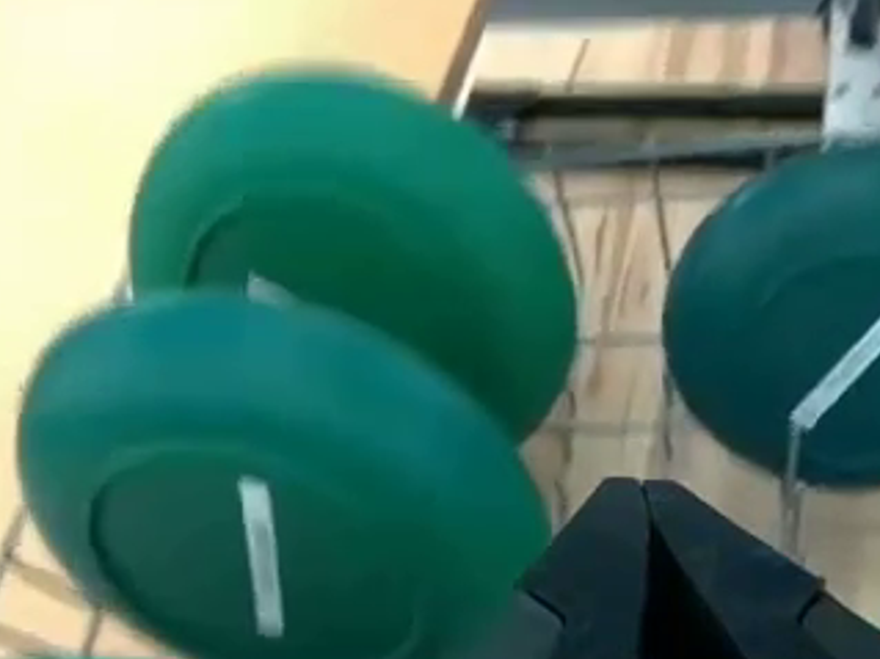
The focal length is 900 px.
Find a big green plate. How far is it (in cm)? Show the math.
Position in the image: (326, 194)
Edges: (159, 147), (574, 306)
Span in the image = sqrt((574 - 159)**2 + (306 - 147)**2) = 444 px
True span ~ 22.1 cm
Distance from the camera = focal length * true span / span in the image = 900 * 22.1 / 444 = 44.8 cm
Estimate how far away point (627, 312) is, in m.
0.636
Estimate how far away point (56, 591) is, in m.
0.597
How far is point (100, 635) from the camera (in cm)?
57.0
